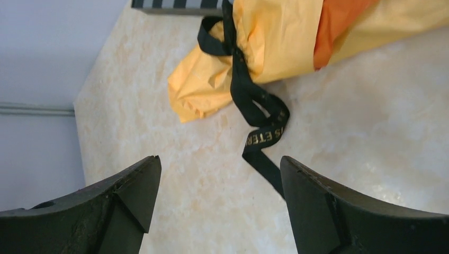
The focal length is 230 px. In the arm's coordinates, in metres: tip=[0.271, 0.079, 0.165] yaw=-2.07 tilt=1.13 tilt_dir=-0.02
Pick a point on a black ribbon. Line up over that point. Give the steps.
Black ribbon: pixel (248, 94)
Where the gripper would land: (314, 153)
Error right in the picture ≈ -0.058 m
Error up in the picture ≈ 0.067 m
Picture right, in the arm's axes = (cos(yaw), sin(yaw)) = (cos(-2.07), sin(-2.07)) = (-0.479, -0.878)
Picture up, in the arm's axes = (-sin(yaw), cos(yaw)) = (0.878, -0.479)
Move = error right × picture right + error up × picture up = -0.058 × (-0.479, -0.878) + 0.067 × (0.878, -0.479) = (0.087, 0.019) m
Target = tip + move = (0.271, 0.079) + (0.087, 0.019) = (0.358, 0.098) m
Distance to move = √(0.087² + 0.019²) = 0.089 m
Lined up before the move (within 0.02 m)? 0.089 ≥ 0.02, so no
